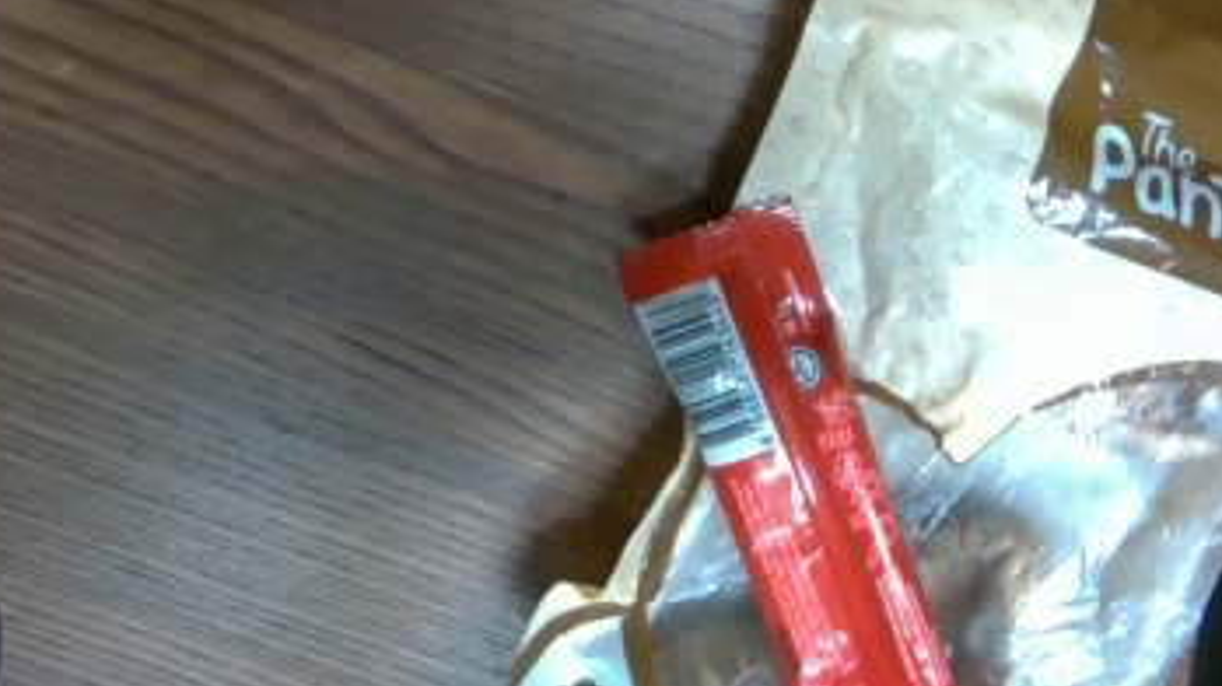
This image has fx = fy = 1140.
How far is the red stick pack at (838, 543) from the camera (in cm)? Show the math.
True size ≈ 2.7 cm
Endpoints: (755, 577), (895, 521)
Size in pixels = sqrt((895 - 755)^2 + (577 - 521)^2) = 151 px
Distance from the camera = focal length * true size / size in pixels = 1140 * 2.7 / 151 = 20.4 cm
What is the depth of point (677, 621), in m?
0.218
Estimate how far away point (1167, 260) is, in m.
0.192
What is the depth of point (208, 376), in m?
0.227
